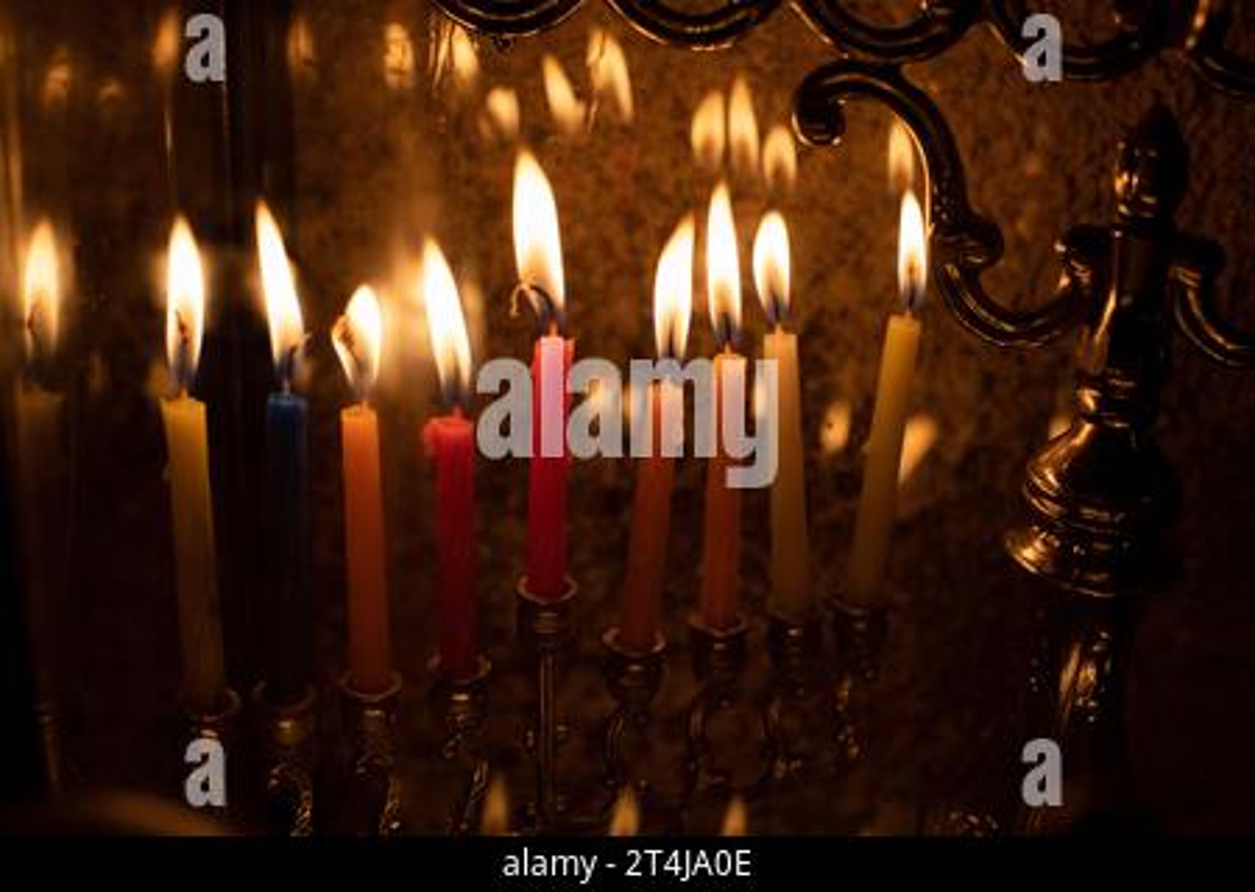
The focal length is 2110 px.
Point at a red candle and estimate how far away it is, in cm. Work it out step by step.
Position in the image: (548, 374)
Opposite edges: (525, 151), (553, 597)
Span in the image = √((553 − 525)² + (597 − 151)²) = 447 px
Actual span ≈ 9.4 cm
Depth = focal length × actual span ÷ span in the image = 2110 × 9.4 ÷ 447 = 44.4 cm
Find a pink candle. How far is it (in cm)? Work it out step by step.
Position in the image: (450, 475)
Opposite edges: (439, 246), (461, 675)
Span in the image = √((461 − 439)² + (675 − 246)²) = 430 px
Actual span ≈ 9.1 cm
Depth = focal length × actual span ÷ span in the image = 2110 × 9.1 ÷ 430 = 44.7 cm
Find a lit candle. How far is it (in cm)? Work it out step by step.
Position in the image: (285, 478)
Opposite edges: (263, 204), (291, 701)
Span in the image = √((291 − 263)² + (701 − 204)²) = 498 px
Actual span ≈ 10.3 cm
Depth = focal length × actual span ÷ span in the image = 2110 × 10.3 ÷ 498 = 43.6 cm
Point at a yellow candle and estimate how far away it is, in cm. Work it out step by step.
Position in the image: (191, 480)
Opposite edges: (179, 218), (202, 709)
Span in the image = √((202 − 179)² + (709 − 218)²) = 492 px
Actual span ≈ 10.2 cm
Depth = focal length × actual span ÷ span in the image = 2110 × 10.2 ÷ 492 = 43.7 cm
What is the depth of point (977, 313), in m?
0.430
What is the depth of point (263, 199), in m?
0.488
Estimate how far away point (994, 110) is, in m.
0.514
